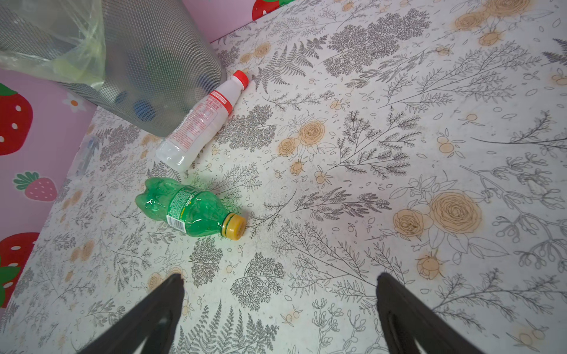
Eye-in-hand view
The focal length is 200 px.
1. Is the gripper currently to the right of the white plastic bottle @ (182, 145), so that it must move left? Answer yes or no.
Yes.
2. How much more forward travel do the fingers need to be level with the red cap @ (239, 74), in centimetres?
35.0
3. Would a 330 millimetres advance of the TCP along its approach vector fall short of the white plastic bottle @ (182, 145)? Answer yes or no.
No.
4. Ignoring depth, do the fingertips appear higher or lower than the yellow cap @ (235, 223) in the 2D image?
Lower.
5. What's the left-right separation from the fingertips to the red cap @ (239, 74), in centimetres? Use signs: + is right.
-7.2
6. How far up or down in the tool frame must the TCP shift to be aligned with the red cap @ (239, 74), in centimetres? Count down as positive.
-7.3
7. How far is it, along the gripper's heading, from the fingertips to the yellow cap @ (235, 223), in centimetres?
13.9
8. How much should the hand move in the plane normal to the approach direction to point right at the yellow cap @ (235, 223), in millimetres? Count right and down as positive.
[-55, 81]
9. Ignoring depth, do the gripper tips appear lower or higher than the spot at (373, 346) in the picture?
Higher.
